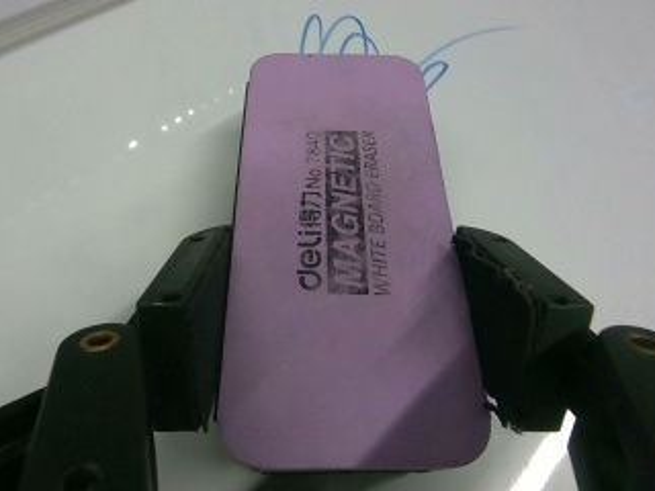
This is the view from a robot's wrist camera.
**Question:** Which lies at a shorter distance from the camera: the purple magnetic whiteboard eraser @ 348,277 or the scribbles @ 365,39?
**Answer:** The purple magnetic whiteboard eraser

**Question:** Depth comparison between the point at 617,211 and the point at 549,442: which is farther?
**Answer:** The point at 617,211

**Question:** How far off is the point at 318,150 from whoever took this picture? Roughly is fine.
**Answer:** 10 centimetres

